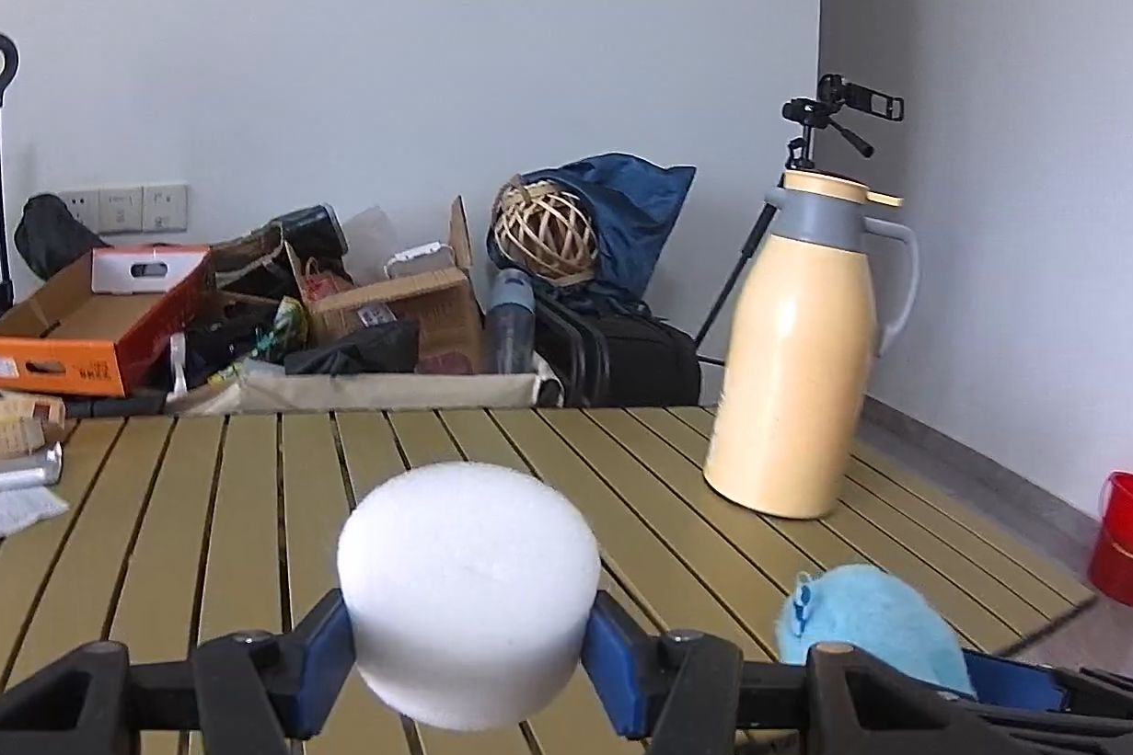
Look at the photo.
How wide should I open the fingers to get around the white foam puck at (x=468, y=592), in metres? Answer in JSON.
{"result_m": 0.051}
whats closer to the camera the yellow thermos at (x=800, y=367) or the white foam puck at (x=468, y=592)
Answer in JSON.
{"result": "white foam puck"}
